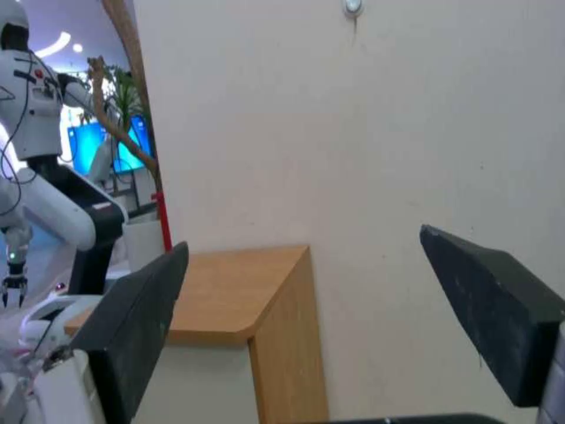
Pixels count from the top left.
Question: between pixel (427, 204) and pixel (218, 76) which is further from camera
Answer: pixel (218, 76)

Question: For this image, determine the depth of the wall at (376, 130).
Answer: 0.630 meters

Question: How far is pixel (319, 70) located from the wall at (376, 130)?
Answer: 0.165 meters

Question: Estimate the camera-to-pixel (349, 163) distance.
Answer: 0.661 meters

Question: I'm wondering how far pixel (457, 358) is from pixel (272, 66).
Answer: 0.670 meters

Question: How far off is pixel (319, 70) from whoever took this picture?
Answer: 0.649 meters

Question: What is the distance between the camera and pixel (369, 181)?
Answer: 0.654 meters

